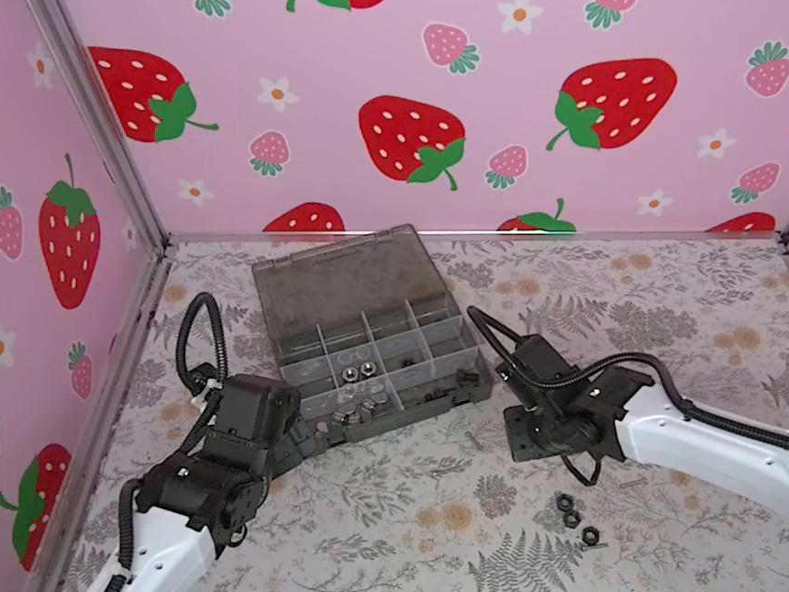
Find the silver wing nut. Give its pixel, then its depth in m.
(348, 418), 0.982 m
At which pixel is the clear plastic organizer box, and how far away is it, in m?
(373, 337), 1.022 m
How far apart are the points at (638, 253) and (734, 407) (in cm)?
33.4
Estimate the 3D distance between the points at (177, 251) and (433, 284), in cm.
47.8
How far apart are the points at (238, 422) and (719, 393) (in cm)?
74.1
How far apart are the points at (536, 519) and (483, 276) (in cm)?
43.9
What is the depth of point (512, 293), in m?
1.16
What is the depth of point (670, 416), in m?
0.58
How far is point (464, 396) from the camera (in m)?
0.98
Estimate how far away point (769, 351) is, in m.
1.08
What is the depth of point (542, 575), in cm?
85.8
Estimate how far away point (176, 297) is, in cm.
114.8
